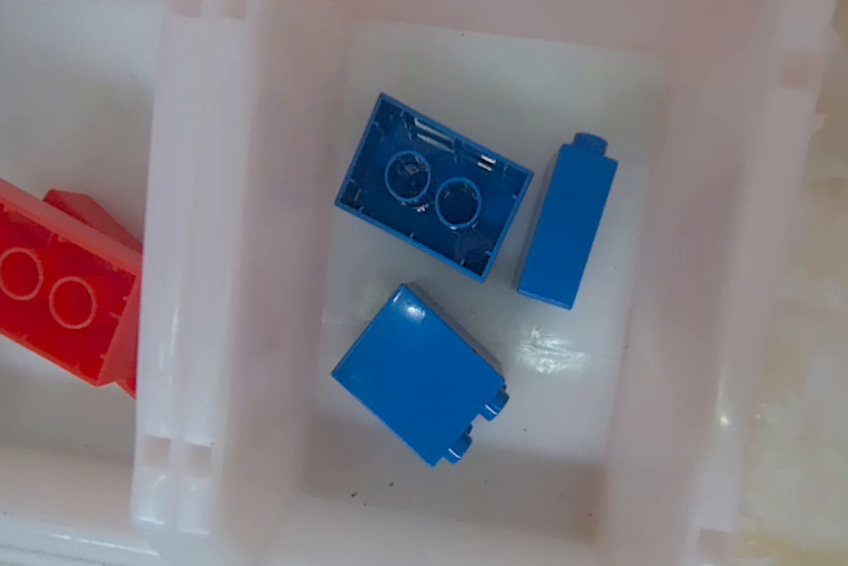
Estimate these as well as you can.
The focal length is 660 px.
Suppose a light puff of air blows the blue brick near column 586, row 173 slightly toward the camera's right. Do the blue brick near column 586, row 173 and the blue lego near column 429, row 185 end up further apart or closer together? further apart
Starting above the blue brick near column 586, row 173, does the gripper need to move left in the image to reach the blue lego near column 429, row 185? yes
